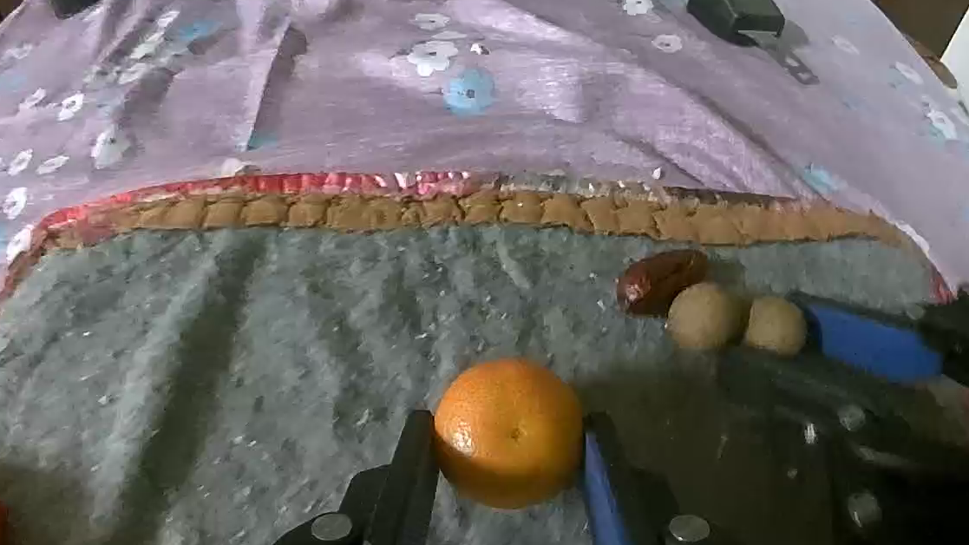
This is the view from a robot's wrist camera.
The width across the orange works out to 1.2 inches.
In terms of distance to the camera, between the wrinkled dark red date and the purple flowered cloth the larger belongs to the purple flowered cloth.
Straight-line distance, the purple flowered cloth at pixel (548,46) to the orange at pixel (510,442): 7.1 inches.
